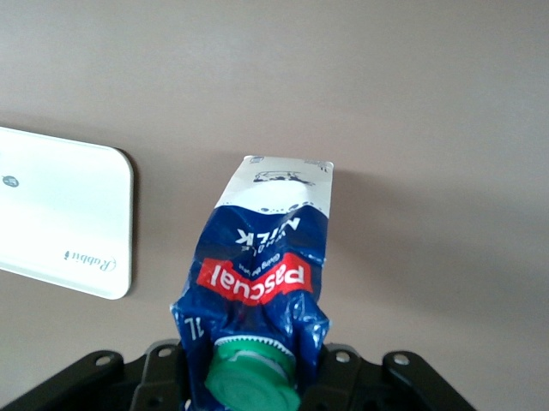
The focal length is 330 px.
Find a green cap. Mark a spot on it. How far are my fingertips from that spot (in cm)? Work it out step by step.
Where the fingertips would meet: pixel (254, 327), depth ≈ 16.4 cm
Green cap: pixel (250, 376), depth ≈ 10.0 cm
Forward = object depth − fingertip depth = 10.0 − 16.4 = -6.4 cm
Right of the fingertips ≈ 0.3 cm
Down from the fingertips ≈ -0.8 cm
Distance = √(forward² + right² + down²) = √((-6.4)² + 0.3² + (-0.8)²) = 6.5 cm
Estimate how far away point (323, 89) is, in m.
0.351
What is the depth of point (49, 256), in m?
0.493
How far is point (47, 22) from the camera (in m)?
0.400
